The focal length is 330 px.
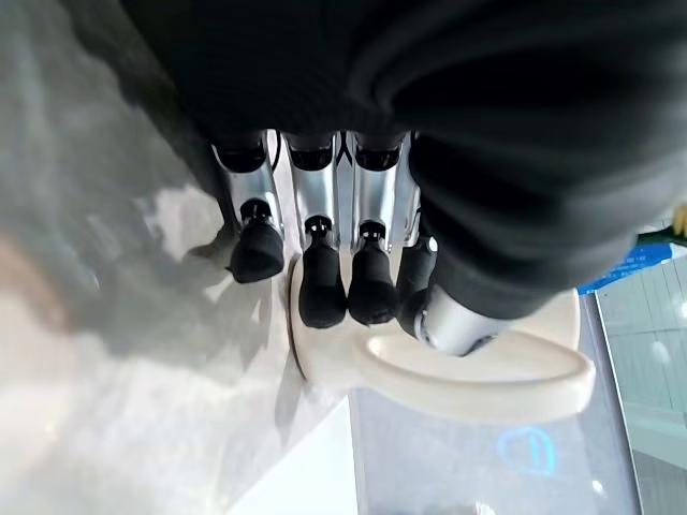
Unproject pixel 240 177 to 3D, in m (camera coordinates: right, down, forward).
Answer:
(-0.035, -0.032, 0.109)

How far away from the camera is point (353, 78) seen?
6.1 centimetres

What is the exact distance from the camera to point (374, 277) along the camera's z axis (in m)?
0.118

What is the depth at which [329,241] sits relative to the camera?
135mm

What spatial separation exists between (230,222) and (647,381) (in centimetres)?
53.5

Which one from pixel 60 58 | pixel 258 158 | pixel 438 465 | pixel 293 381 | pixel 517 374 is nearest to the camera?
pixel 60 58

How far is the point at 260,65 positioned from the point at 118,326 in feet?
0.210

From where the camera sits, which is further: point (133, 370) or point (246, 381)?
point (246, 381)

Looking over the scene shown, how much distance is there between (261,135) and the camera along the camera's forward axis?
104 mm

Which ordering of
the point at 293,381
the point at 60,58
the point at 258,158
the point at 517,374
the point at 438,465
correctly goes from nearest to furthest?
the point at 60,58 < the point at 258,158 < the point at 517,374 < the point at 293,381 < the point at 438,465

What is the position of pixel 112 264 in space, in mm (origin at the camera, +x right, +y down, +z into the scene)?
(-53, -2, 76)

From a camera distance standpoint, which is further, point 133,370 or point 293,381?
point 293,381

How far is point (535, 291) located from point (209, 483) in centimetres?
11.7

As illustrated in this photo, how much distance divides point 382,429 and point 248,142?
0.416 m

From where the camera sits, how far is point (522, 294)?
7.1cm

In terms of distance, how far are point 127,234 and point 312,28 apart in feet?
0.202

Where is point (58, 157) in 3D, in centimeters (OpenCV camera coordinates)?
(-5.5, -2.2, 6.4)

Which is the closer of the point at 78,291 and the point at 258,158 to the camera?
the point at 78,291

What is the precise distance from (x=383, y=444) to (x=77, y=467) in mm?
417

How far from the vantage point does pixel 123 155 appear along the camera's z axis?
80 mm

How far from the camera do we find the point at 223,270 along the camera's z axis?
125 mm

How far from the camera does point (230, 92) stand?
0.071 meters

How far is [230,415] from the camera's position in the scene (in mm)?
128
